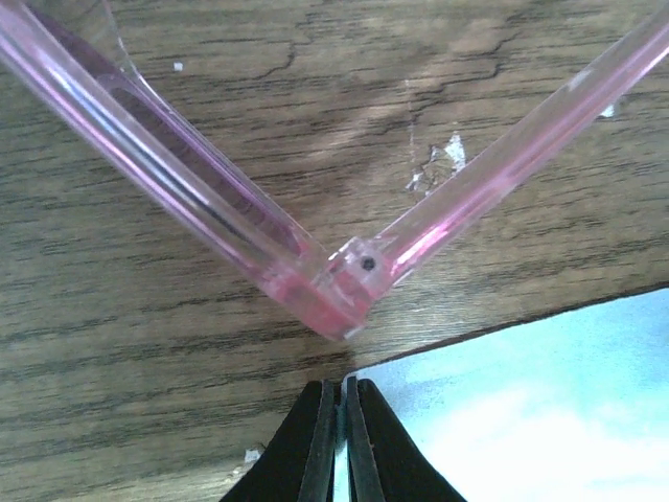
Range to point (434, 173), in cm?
9.2 centimetres

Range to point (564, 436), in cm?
10.7 centimetres

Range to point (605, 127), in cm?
9.5 centimetres

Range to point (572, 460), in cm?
10.8 centimetres

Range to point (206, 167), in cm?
8.3 centimetres

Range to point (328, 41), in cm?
8.3 centimetres

